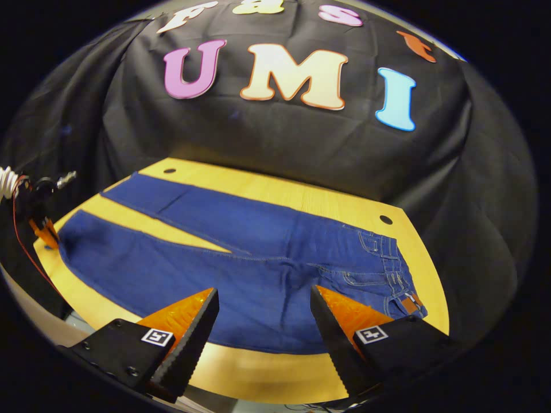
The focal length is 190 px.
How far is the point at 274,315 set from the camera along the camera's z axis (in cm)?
22.6

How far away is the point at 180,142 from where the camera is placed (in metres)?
0.69

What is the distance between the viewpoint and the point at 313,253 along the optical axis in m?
0.36

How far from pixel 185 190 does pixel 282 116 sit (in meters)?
0.44

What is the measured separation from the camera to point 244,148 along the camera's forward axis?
68.1cm

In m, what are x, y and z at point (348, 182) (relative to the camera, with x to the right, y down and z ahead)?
(0.293, -0.109, 0.691)

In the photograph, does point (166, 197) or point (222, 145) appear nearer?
point (166, 197)

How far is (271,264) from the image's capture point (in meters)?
0.32

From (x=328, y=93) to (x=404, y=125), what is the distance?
1.073 ft

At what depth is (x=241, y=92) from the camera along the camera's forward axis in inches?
21.69

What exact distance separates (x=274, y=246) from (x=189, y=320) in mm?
287

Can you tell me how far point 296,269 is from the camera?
0.31 m

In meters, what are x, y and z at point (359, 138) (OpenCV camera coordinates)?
(0.313, -0.285, 0.588)

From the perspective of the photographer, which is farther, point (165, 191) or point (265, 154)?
point (265, 154)

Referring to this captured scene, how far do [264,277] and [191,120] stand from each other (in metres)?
0.72

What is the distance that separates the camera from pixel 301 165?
68.5 centimetres

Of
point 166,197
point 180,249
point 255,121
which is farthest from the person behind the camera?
point 255,121

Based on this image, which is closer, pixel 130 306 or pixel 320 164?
pixel 130 306

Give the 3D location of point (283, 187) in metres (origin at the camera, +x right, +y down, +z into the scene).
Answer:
(0.028, -0.078, 0.651)

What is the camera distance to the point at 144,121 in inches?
23.85

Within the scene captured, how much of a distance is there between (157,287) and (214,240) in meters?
0.16

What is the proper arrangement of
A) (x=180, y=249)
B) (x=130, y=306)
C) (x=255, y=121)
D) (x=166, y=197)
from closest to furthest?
(x=130, y=306)
(x=180, y=249)
(x=166, y=197)
(x=255, y=121)

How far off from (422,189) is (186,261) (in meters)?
0.92
